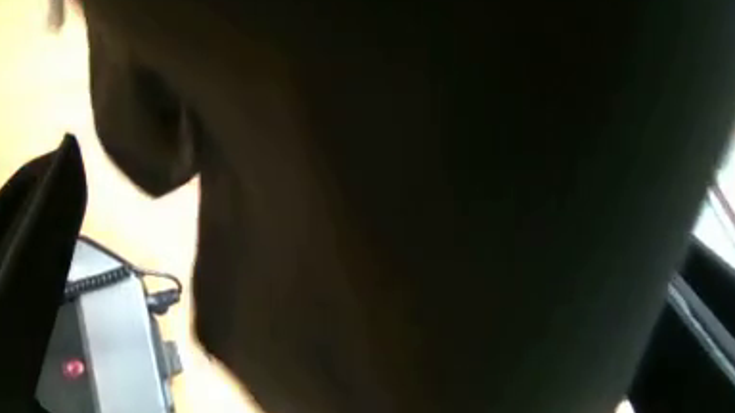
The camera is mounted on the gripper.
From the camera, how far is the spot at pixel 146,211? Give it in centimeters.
116.7 centimeters.
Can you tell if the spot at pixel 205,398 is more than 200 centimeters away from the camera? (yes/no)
No.
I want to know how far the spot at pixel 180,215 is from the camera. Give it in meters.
1.170 meters.
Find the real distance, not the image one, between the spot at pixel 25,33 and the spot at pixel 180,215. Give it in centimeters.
56.9 centimeters.
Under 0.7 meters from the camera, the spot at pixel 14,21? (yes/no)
No.
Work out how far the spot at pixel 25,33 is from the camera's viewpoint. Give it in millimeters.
1262 millimeters.
